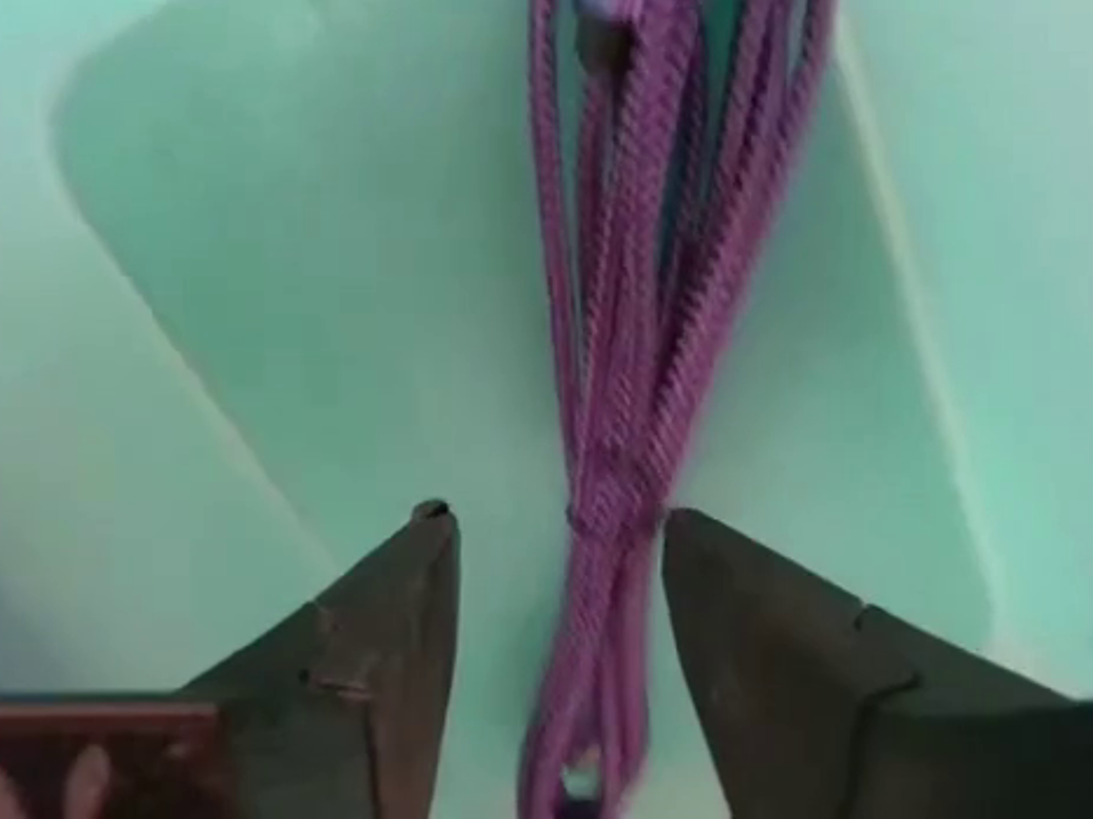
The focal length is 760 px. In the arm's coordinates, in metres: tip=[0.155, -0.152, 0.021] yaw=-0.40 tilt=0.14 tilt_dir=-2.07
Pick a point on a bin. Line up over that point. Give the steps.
Bin: at (282, 284)
Spot straight below the gripper: (560, 479)
Offset right in the picture ≈ -0.045 m
Offset up in the picture ≈ 0.029 m
Picture right, in the arm's axes = (cos(yaw), sin(yaw)) = (cos(-0.40), sin(-0.40)) = (0.921, -0.389)
Picture up, in the arm's axes = (-sin(yaw), cos(yaw)) = (0.389, 0.921)
Move = offset right × picture right + offset up × picture up = -0.045 × (0.921, -0.389) + 0.029 × (0.389, 0.921) = (-0.030, 0.044) m
Target = tip + move = (0.155, -0.152) + (-0.030, 0.044) = (0.125, -0.108) m
Distance to move = √((-0.030)² + 0.044²) = 0.053 m
Lined up already (within 0.02 m)? 0.053 ≥ 0.02, so no
